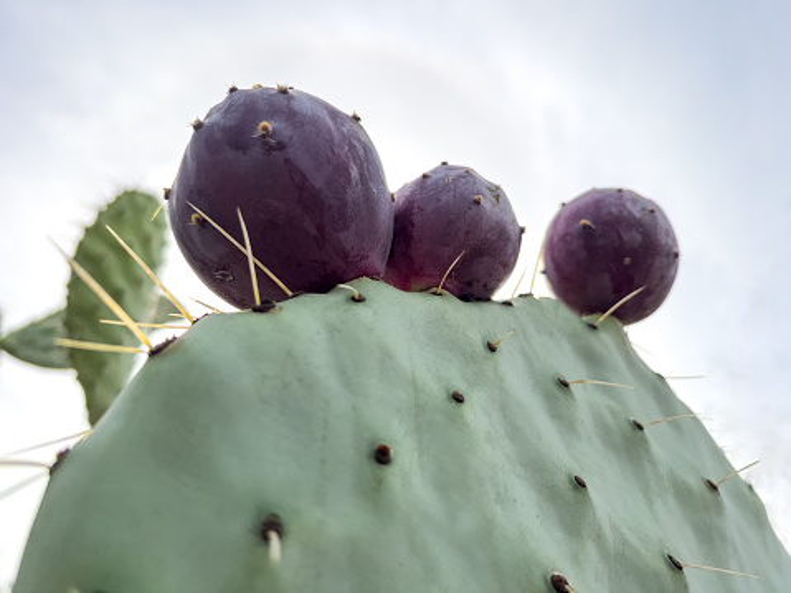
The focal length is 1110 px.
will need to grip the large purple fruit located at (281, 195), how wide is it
5.3 cm

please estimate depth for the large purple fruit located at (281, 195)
26.3 cm

